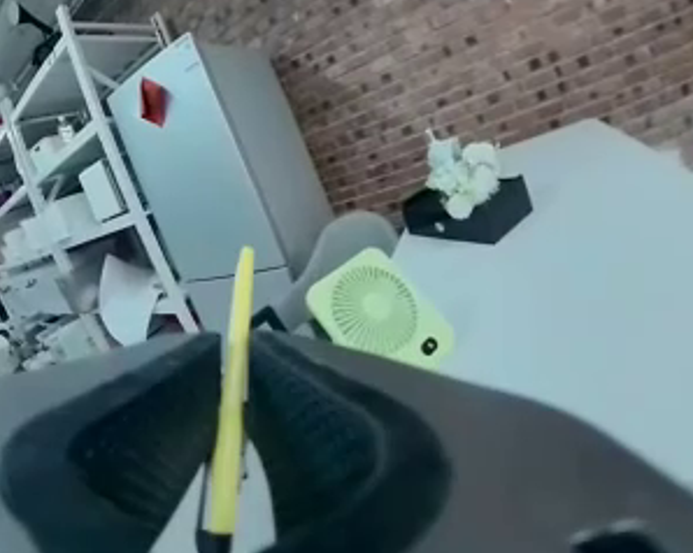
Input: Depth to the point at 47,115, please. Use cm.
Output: 152.9
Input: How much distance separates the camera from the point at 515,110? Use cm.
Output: 127.9
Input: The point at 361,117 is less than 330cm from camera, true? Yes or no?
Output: Yes
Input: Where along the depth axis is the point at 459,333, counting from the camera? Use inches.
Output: 20.5
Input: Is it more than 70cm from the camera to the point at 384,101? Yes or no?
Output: Yes
